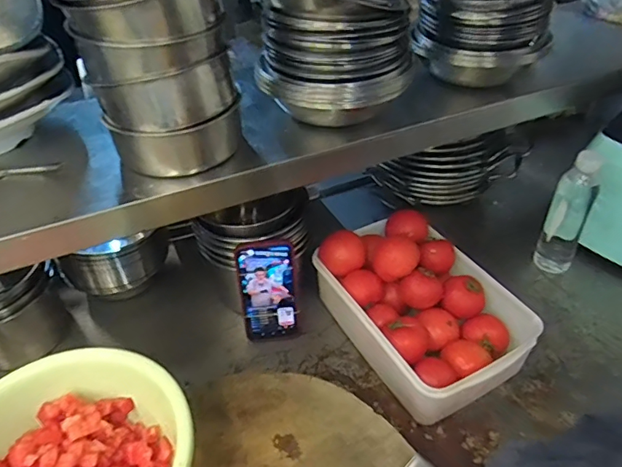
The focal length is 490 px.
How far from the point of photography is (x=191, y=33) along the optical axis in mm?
487

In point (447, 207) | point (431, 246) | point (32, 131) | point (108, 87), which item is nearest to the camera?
point (108, 87)

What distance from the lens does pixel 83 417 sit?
18.96 inches

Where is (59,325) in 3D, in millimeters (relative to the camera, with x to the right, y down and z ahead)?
(-375, 138, 726)

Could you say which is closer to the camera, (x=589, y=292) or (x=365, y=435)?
(x=365, y=435)

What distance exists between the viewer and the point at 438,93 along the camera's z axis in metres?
0.694

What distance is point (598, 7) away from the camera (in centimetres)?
87.1

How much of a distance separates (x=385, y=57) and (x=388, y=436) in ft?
1.345

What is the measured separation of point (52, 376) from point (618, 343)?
72.5cm

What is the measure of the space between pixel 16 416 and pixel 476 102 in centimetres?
67.8

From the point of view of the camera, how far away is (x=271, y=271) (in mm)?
660

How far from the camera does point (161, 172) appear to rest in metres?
0.530

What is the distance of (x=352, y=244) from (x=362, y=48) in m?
0.268

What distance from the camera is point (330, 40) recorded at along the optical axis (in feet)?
1.724

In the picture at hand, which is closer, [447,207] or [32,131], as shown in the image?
[32,131]

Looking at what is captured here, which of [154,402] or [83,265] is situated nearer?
[154,402]

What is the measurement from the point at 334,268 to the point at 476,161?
0.321 m

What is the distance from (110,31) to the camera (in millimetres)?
443

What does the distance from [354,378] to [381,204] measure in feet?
1.086

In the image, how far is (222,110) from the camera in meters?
0.532

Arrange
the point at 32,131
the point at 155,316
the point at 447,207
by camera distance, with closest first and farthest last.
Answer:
the point at 32,131
the point at 155,316
the point at 447,207

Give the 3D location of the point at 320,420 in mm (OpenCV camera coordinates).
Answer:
(10, 205, 534)

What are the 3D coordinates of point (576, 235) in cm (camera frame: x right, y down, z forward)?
(43.3, 0.4, 79.5)
